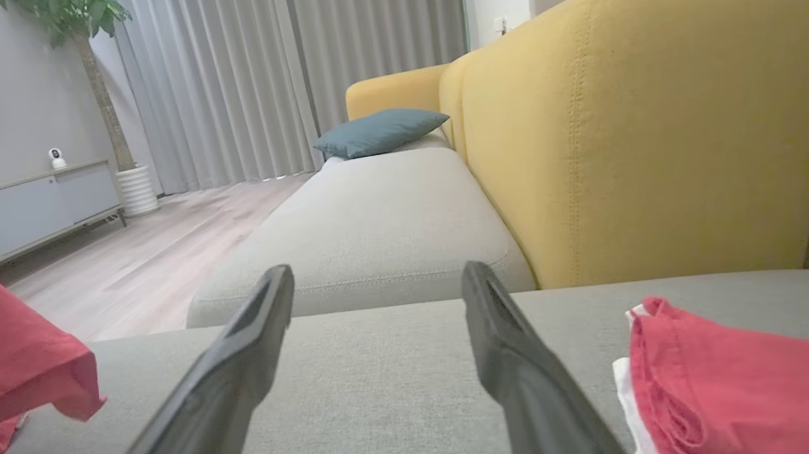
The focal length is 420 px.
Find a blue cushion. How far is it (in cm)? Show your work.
Pixel: (369, 135)
Opposite edges: (323, 151), (439, 113)
Span in the image = √((439 - 323)² + (151 - 113)²) = 122 px
True span ≈ 52.0 cm
Depth = focal length · true span / span in the image = 420 · 52.0 / 122 = 179.0 cm
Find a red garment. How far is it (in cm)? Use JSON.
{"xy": [778, 415], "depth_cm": 18.5}
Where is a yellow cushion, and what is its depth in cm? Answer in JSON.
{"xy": [646, 101], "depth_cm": 44.9}
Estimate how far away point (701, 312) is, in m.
0.344
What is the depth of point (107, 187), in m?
2.932
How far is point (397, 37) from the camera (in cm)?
350.0
